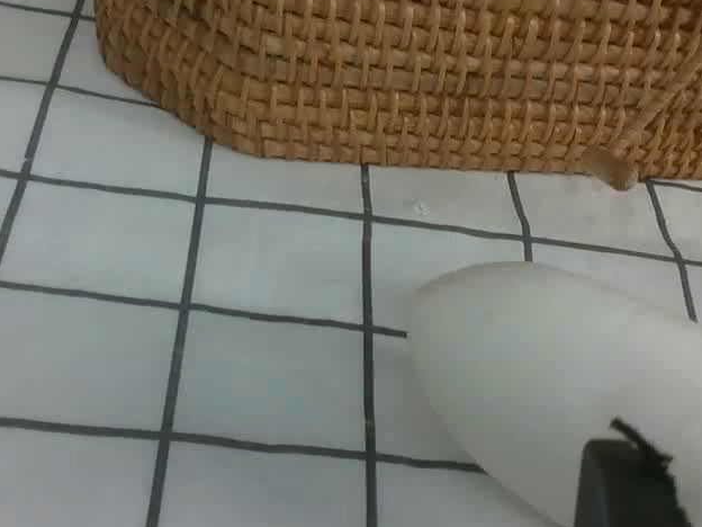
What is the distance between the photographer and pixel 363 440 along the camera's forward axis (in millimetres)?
240

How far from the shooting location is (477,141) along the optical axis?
308 mm

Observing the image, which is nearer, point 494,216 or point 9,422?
point 9,422

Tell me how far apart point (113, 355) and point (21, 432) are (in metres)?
0.03

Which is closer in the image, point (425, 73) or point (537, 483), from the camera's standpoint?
point (537, 483)

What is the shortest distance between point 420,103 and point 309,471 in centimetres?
11.7

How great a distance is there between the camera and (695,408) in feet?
0.67

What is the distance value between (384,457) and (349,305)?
1.84 inches

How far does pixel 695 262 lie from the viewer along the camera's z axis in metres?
0.31

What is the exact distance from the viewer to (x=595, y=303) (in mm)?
224

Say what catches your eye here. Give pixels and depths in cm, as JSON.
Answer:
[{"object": "radish", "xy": [587, 367], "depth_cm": 21.2}]

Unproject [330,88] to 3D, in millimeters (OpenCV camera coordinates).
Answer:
(-6, -50, 287)

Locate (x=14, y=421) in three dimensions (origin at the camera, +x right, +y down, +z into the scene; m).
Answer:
(-0.075, 0.035, 0.225)

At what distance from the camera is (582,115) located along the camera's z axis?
306 millimetres

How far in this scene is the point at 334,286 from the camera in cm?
27.3

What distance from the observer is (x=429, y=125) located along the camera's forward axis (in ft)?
0.99

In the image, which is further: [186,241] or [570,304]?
[186,241]

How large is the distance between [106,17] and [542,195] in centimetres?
14.5
